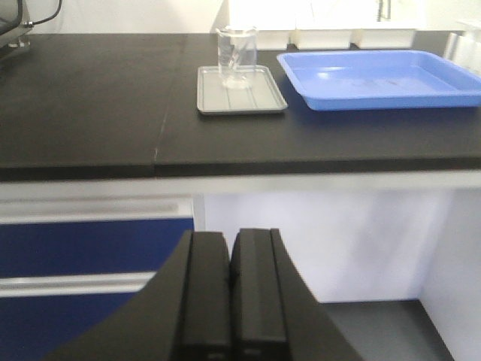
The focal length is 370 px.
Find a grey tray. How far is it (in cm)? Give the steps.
Location: (263, 98)
Endpoints: (197, 90), (278, 89)
Span in pixels = √((278 − 197)² + (90 − 89)²) = 81 px
Actual span ≈ 14.4 cm
Depth = focal length × actual span / span in pixels = 370 × 14.4 / 81 = 65.8 cm
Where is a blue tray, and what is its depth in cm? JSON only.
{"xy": [370, 79], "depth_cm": 75.4}
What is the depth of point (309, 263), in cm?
102.5
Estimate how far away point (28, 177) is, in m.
0.47
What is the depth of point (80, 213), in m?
0.52
